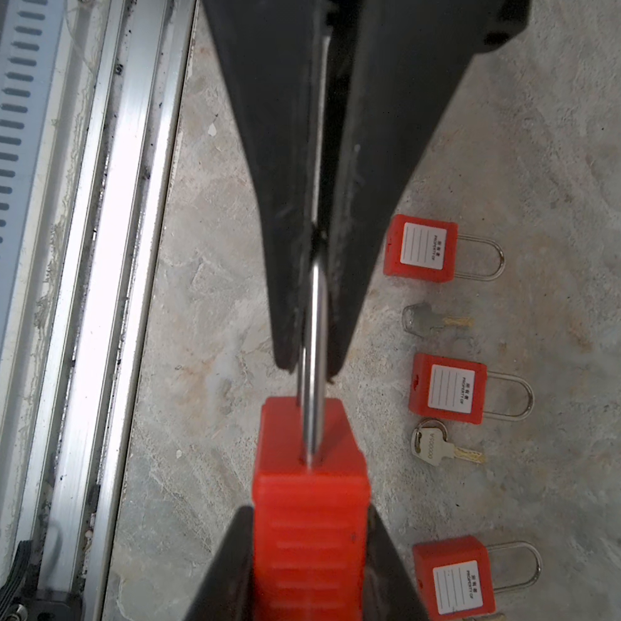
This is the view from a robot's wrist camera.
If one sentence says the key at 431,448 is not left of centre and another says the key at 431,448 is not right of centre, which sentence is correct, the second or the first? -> the first
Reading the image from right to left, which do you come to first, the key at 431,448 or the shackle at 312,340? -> the key
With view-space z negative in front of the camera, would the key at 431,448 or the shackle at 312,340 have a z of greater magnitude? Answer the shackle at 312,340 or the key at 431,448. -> the key
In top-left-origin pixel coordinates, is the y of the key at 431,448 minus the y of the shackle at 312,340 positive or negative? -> positive
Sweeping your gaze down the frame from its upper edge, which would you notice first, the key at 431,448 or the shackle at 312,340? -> the shackle
